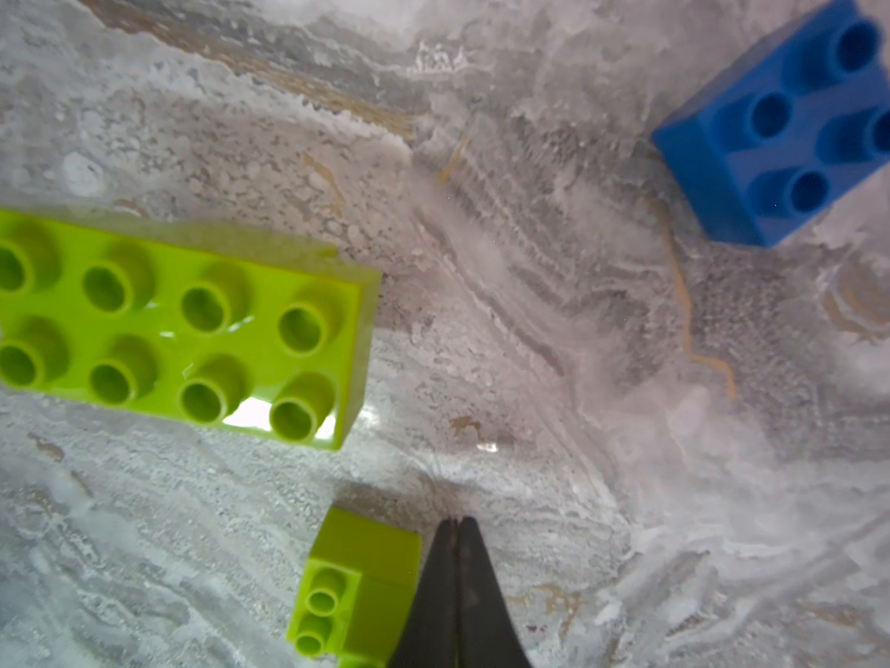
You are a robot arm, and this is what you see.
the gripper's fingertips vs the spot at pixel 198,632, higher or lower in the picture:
higher
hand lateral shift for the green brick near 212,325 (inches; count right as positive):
-1.6
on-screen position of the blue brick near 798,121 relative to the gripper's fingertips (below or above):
above
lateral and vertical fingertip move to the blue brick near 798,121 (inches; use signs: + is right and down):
(2.6, -3.5)
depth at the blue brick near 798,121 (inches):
2.9
